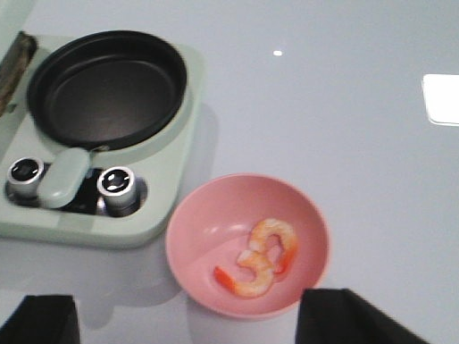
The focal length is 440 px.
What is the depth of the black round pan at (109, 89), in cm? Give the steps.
Actual size ≈ 16.1 cm
Edges: (28, 92), (185, 87)
Apparent size = sqrt((185 - 28)^2 + (92 - 87)^2) = 157 px
Depth = focal length * actual size / apparent size = 440 * 16.1 / 157 = 45.1 cm
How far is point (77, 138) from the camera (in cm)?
42.4
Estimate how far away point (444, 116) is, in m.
0.496
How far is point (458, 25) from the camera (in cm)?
58.3
